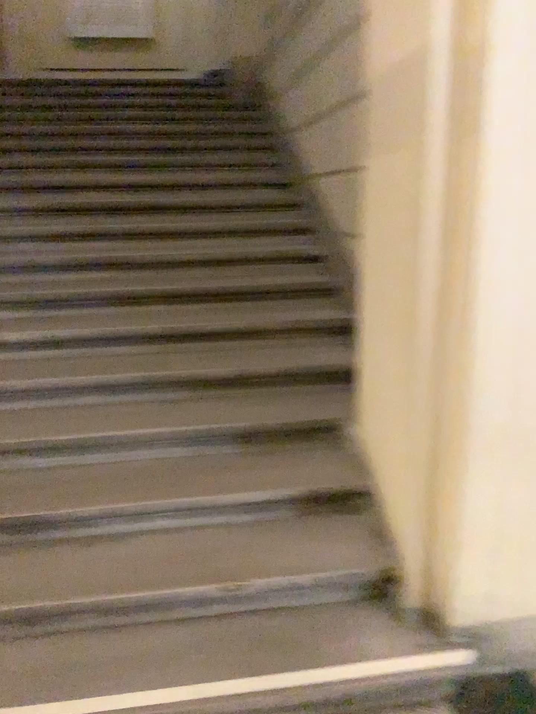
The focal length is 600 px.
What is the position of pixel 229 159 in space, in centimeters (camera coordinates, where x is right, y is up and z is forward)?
(-30, 145, 442)

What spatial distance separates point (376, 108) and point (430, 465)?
107cm

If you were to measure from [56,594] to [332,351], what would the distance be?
1.52m

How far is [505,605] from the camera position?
1.81m

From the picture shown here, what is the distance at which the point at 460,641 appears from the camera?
1817 millimetres

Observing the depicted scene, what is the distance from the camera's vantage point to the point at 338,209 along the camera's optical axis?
9.93ft

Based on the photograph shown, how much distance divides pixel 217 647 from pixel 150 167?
3.42 meters

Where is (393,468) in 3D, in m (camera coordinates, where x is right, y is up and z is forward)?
(0.38, -0.35, 1.84)

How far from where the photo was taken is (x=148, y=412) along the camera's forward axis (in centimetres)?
247

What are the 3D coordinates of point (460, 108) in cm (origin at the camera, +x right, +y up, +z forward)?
(48, 61, 149)

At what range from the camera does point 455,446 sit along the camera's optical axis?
1665 millimetres

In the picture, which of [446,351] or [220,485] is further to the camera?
[220,485]

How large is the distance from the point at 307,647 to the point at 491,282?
1175mm

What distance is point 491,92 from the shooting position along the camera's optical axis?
1429 millimetres

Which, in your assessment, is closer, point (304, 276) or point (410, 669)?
point (410, 669)

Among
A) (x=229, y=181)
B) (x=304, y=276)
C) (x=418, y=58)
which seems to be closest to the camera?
(x=418, y=58)

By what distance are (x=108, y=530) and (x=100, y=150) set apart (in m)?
3.30

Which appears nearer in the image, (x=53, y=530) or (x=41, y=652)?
(x=41, y=652)

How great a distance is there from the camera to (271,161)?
172 inches

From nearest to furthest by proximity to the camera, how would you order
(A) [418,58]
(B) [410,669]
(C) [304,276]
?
(A) [418,58]
(B) [410,669]
(C) [304,276]

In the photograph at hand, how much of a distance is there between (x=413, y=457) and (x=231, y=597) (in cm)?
73

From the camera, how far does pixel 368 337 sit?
2008mm

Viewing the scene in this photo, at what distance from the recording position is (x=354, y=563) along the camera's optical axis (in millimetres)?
1942
